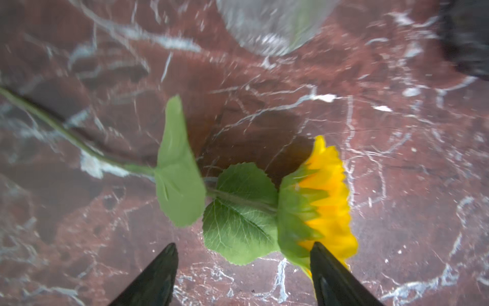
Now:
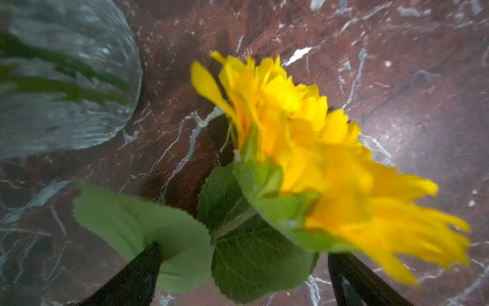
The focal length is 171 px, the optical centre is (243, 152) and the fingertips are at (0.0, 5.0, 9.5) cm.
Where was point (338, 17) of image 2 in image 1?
[410, 108]
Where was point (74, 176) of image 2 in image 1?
[209, 50]
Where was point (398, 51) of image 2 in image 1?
[420, 148]
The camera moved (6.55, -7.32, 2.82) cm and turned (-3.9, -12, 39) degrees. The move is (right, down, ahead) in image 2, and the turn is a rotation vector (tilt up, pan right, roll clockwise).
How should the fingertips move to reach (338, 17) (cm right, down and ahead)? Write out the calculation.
Match in image 1: (410, 108)
Lens distortion: small
With the camera's turn undone = (410, 108) rotated by (3.9, 12, -39) degrees = (409, -55)
Disparity in y = -55 - 17 = -72 px
Pixels from centre = -55 - 152 = -207 px
Depth = (focal length * move down - pixels from centre * move ahead) / disparity = (171 * (-7.32) - (-207) * 2.82) / (-72) = (-1251.72 - (-583.74)) / (-72) = -667.98 / (-72) = 9.3 cm
Right of the camera: about 5.1 cm
Down from the camera: about -6.8 cm
Offset = (right, down, depth) - fingertips = (5.1, -6.8, 9.3) - (0.0, 5.0, 9.5) = (5.1, -11.8, -0.2) cm
Would the fingertips close on that exact spot? no
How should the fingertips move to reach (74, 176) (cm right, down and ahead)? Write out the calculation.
Match in image 1: (209, 50)
Lens distortion: small
With the camera's turn undone = (209, 50) rotated by (3.9, 12, -39) degrees = (183, 73)
Disparity in x = 183 - 74 = 109 px
Pixels from centre = 183 - 243 = -60 px
Depth = (focal length * move right - pixels from centre * move ahead) / disparity = (171 * 6.55 - (-60) * 2.82) / 109 = (1120.05 - (-169.2)) / 109 = 1289.25 / 109 = 11.8 cm
Right of the camera: about -11.7 cm
Down from the camera: about 1.5 cm
Offset = (right, down, depth) - fingertips = (-11.7, 1.5, 11.8) - (0.0, 5.0, 9.5) = (-11.7, -3.5, 2.3) cm
Would the fingertips close on that exact spot? no
